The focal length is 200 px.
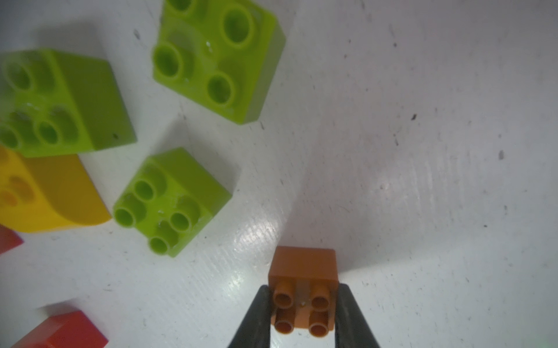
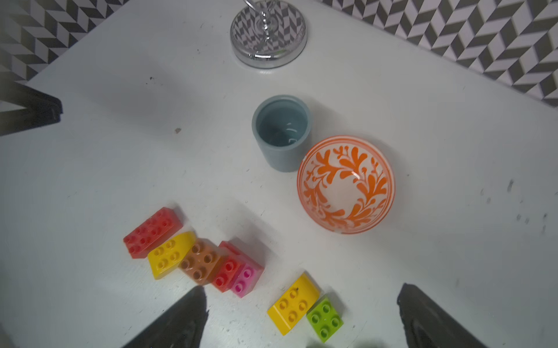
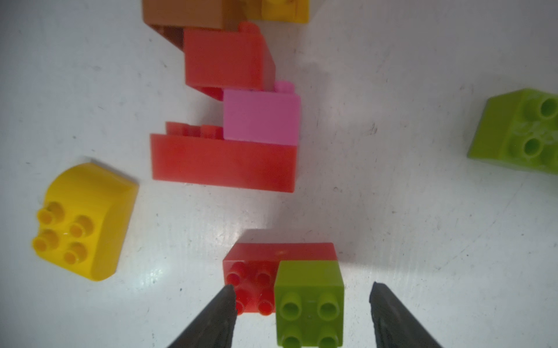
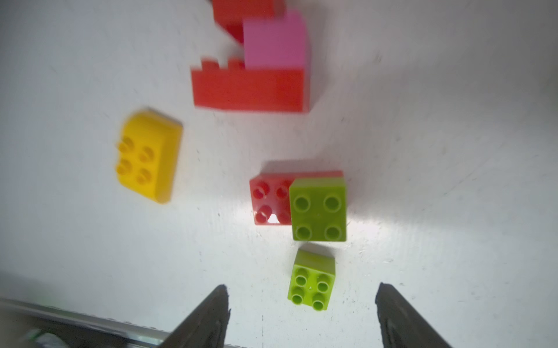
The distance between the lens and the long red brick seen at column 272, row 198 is 13.0cm.
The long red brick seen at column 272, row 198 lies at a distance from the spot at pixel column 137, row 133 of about 10.1cm.
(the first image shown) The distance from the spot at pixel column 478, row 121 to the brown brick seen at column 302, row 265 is 9.1cm.
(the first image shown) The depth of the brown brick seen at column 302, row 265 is 9.2cm.
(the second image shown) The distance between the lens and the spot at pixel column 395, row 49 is 35.6cm.
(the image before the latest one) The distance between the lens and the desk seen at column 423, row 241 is 12.0cm.
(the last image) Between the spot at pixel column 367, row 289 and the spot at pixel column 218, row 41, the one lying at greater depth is the spot at pixel column 367, row 289.
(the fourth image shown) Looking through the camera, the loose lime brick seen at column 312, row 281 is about 14.4cm away.
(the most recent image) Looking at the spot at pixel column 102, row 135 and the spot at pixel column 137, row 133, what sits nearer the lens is the spot at pixel column 137, row 133.
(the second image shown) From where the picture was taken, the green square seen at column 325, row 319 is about 22.3cm away.
